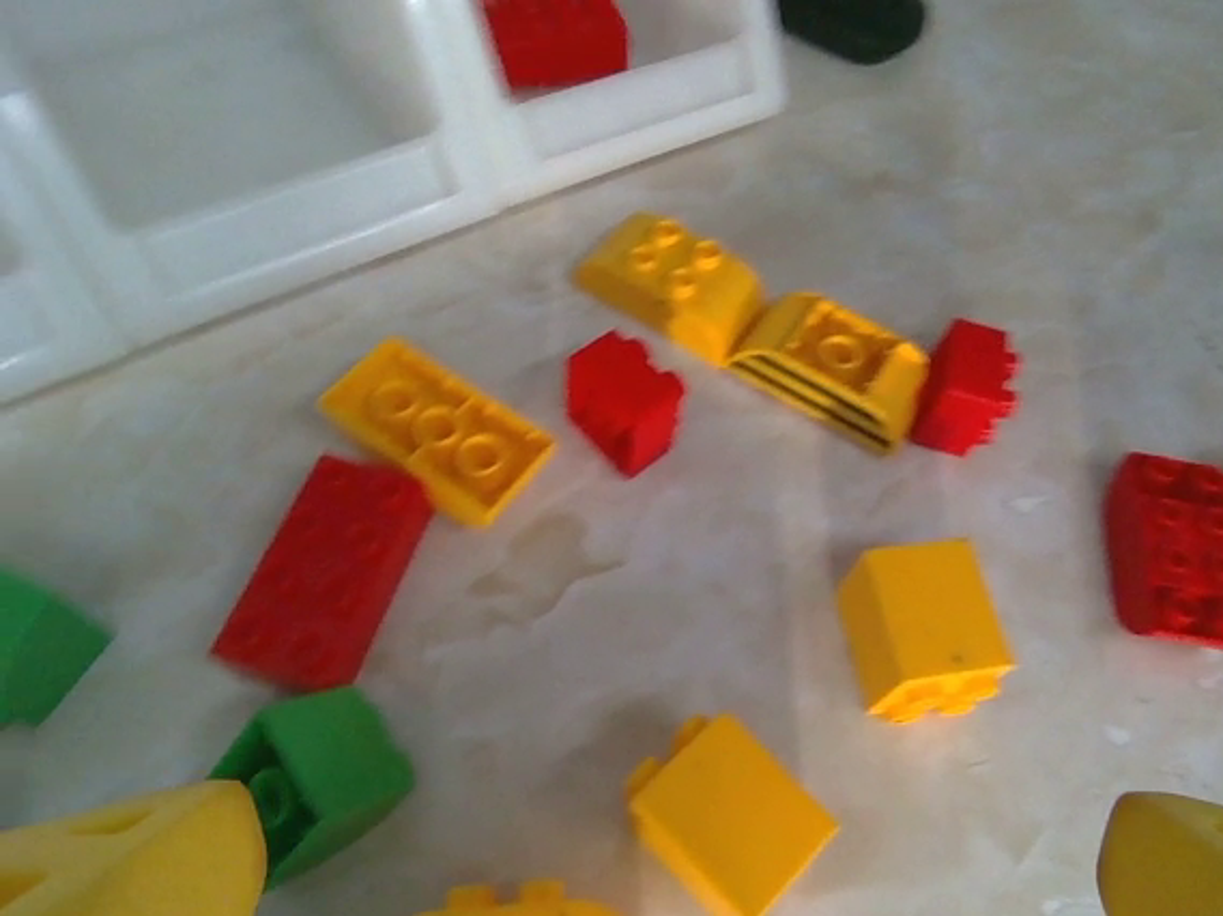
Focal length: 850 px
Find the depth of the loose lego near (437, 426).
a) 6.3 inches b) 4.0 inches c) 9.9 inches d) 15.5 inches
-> c) 9.9 inches
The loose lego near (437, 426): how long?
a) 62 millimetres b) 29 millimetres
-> a) 62 millimetres
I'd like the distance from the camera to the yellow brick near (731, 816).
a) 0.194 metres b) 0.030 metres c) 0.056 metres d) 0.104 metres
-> a) 0.194 metres
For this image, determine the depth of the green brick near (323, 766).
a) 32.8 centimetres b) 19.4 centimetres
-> b) 19.4 centimetres
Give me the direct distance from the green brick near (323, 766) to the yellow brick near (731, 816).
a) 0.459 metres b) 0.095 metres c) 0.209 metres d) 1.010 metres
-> b) 0.095 metres
